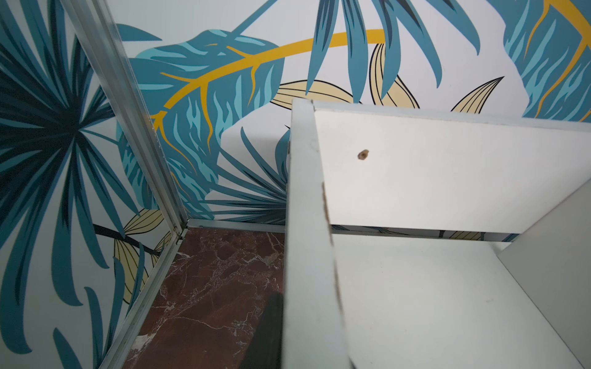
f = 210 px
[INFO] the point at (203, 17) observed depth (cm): 27.8
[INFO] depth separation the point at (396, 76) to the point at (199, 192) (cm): 15.2
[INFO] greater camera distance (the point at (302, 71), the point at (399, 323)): point at (302, 71)
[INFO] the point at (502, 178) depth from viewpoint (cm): 13.1
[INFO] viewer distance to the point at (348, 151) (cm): 11.7
